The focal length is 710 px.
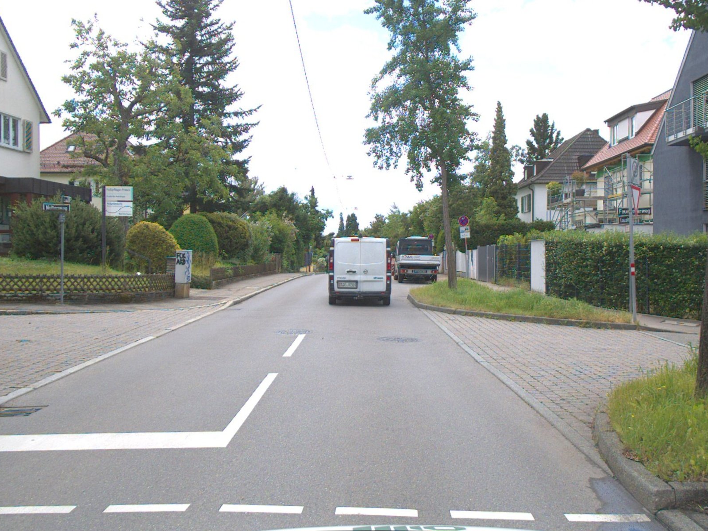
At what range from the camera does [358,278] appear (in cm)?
2013

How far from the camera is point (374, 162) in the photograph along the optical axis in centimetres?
2255

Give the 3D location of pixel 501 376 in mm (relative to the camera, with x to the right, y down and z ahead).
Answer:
(1864, 1336, 8978)

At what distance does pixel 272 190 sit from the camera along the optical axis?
65.6m

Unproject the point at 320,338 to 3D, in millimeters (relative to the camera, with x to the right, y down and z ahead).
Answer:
(-599, 1232, 12637)

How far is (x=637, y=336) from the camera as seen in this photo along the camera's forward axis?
13.7 meters

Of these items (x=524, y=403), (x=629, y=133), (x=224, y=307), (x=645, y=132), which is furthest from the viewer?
(x=629, y=133)

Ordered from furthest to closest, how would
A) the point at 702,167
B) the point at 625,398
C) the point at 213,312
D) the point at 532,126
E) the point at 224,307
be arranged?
the point at 532,126 → the point at 702,167 → the point at 224,307 → the point at 213,312 → the point at 625,398

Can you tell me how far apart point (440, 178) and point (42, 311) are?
475 inches

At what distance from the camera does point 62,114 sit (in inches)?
1351

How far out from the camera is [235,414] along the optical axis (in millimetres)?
6734

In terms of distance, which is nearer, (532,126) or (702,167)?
(702,167)

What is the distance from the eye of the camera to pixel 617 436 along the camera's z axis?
5.65m

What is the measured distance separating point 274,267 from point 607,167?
76.3 feet

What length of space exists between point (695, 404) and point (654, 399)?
0.35 metres

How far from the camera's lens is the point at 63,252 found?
1853 cm

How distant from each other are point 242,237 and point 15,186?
38.8ft

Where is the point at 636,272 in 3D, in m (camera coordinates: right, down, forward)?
(7.19, 0.18, 17.98)

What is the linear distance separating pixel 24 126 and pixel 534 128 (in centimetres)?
5030

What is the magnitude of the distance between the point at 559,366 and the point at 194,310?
11.4 m

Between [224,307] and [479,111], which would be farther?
[479,111]

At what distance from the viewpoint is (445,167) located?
2236 cm

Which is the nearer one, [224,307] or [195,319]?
[195,319]
